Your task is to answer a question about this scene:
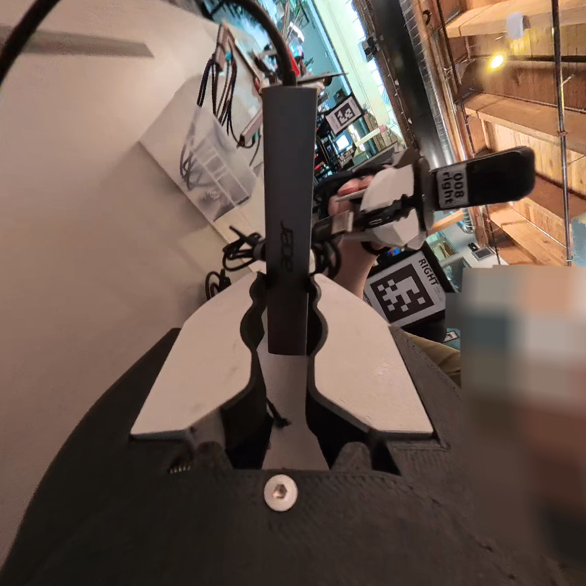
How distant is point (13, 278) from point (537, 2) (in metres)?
4.91

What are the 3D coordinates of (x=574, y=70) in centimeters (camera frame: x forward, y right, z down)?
(316.3, 308.7, -243.8)

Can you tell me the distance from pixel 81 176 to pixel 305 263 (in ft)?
0.83

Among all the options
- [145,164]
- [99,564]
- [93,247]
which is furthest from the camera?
[145,164]

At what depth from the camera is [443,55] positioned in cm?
487.2

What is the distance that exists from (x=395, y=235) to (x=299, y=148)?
14.3cm

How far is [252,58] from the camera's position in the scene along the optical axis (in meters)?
1.73

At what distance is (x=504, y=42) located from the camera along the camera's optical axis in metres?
4.00

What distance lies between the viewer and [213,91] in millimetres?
383

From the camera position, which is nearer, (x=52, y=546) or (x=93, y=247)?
(x=52, y=546)

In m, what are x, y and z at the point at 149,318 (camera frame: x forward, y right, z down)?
(0.256, -0.130, 0.023)

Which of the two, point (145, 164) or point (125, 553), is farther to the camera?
point (145, 164)

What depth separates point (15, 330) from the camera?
167 millimetres

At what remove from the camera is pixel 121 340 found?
0.22 metres

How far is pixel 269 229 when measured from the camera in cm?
12.7

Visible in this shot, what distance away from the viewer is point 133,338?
23.2 centimetres

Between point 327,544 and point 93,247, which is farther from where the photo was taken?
point 93,247

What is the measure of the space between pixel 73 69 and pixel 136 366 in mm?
409

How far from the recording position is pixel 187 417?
0.07m

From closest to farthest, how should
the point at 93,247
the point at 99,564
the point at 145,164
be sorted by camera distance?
1. the point at 99,564
2. the point at 93,247
3. the point at 145,164

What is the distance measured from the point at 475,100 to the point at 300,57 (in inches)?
122.38

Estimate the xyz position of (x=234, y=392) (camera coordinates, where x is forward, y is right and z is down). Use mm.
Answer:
(71, -15, 25)

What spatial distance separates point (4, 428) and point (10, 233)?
0.12 metres
